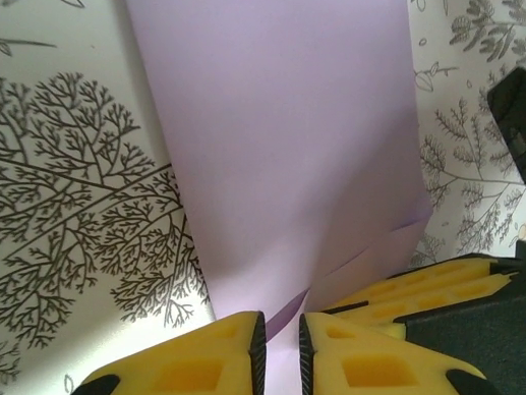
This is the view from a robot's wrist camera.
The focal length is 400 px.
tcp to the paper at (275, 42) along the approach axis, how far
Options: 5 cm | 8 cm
5 cm

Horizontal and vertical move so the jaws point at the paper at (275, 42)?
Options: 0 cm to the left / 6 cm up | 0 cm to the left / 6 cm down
0 cm to the left / 6 cm up

